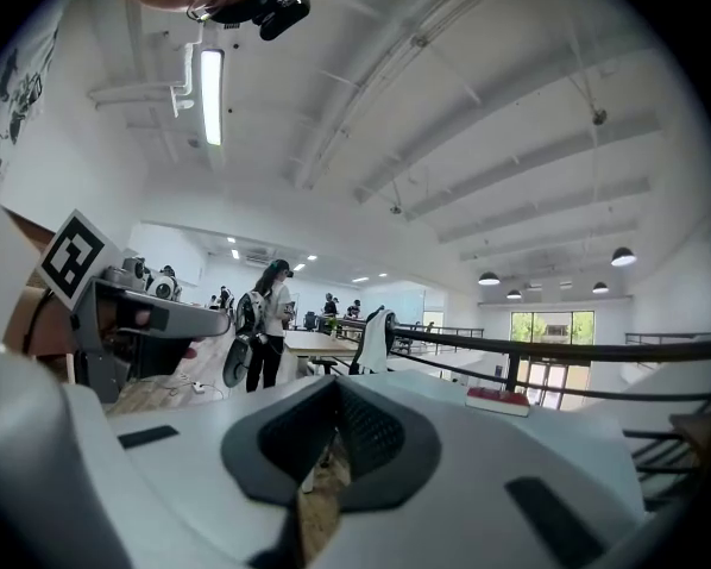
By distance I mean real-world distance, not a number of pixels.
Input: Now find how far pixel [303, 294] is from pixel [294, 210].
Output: ~3.11 m
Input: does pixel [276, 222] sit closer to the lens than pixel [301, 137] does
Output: Nope
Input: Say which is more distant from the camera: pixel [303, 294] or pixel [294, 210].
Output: Pixel [303, 294]
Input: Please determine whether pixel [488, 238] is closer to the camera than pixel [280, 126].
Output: Nope
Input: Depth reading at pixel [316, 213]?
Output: ~3.48 m
